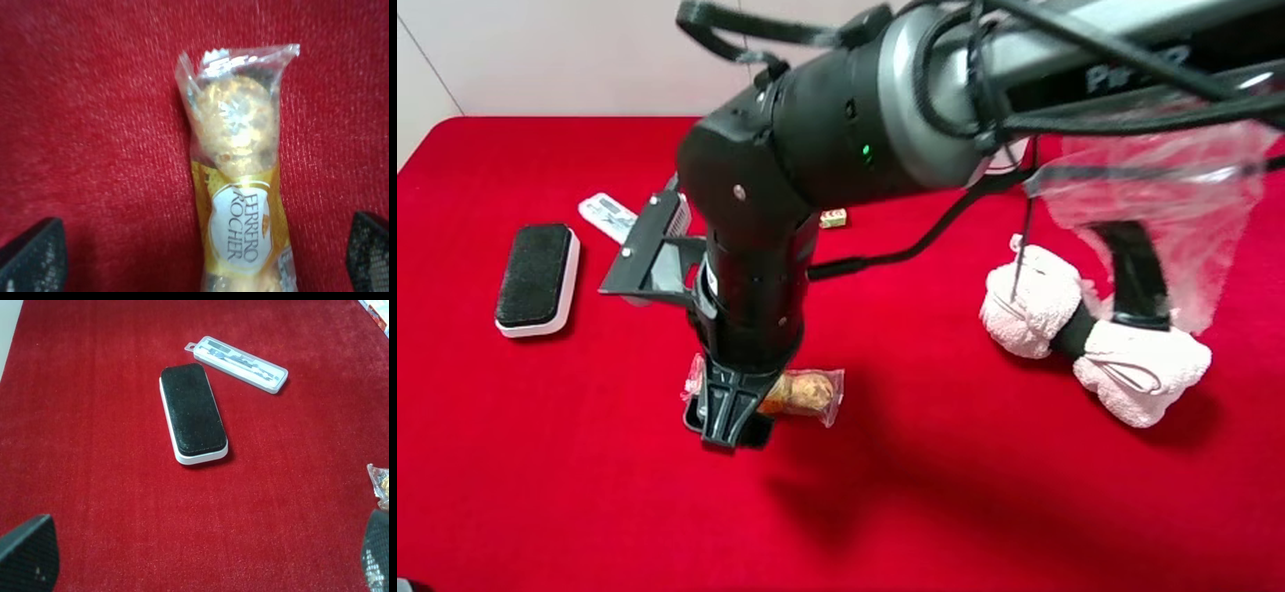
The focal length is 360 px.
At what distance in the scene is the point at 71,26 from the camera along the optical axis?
16.0 cm

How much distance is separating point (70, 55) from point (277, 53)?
8.8 cm

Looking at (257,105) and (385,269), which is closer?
(385,269)

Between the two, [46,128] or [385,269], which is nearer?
[385,269]

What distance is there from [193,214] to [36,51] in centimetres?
10.2

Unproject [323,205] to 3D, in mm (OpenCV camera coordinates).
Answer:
(62, 27, 175)

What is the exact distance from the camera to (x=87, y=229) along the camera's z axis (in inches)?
6.95

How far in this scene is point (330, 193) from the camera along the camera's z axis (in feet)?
0.572

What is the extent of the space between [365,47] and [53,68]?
0.137m

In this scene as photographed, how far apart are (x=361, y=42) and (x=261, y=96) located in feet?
0.204

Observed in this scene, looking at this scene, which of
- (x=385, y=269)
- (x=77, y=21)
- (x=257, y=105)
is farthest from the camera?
(x=77, y=21)

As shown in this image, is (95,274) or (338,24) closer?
(338,24)

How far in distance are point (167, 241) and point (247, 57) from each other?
3.73 inches

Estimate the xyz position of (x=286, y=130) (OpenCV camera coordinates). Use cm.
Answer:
(4.3, -0.8, 16.9)

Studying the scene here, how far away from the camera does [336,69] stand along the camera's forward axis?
0.164 m

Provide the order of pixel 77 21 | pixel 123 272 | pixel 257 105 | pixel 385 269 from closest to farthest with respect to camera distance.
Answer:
pixel 385 269 → pixel 257 105 → pixel 77 21 → pixel 123 272

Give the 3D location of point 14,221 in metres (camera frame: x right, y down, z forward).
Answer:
(-0.084, 0.034, 0.175)

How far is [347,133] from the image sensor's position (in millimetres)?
169

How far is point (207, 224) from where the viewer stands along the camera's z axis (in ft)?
0.481

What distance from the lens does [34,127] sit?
16.7 centimetres

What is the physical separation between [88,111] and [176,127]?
0.040m

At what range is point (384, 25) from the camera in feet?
0.528

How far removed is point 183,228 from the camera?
0.177 meters
